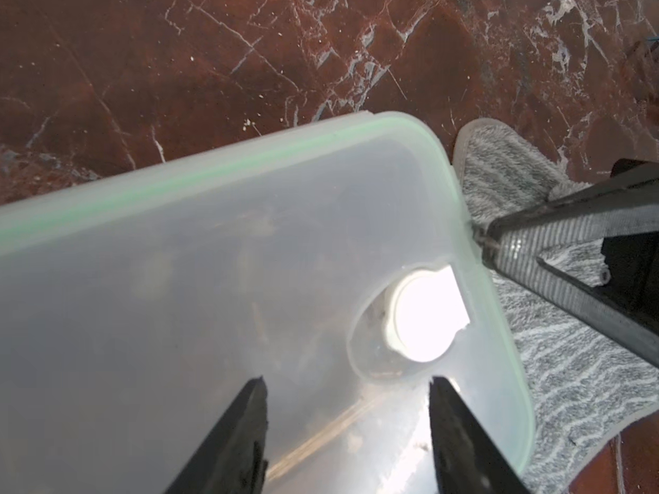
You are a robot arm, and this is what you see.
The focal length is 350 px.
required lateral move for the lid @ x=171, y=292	Left
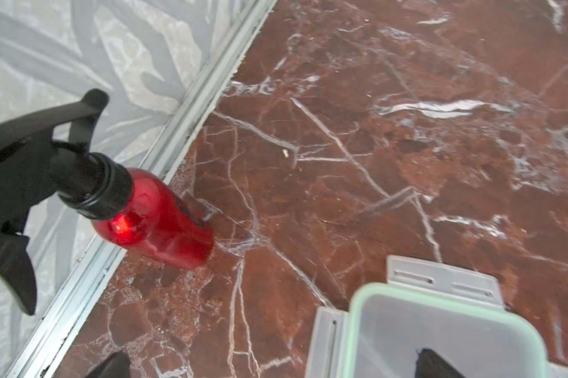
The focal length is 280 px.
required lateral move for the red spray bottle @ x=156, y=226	Left
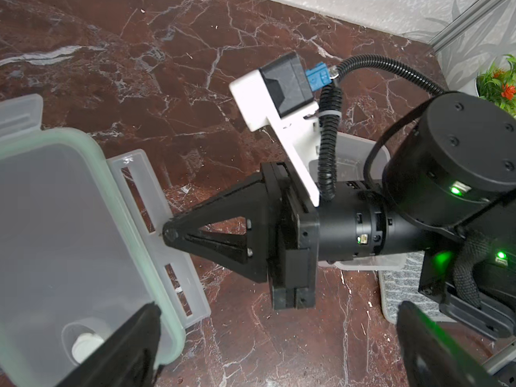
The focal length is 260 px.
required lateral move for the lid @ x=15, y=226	Left
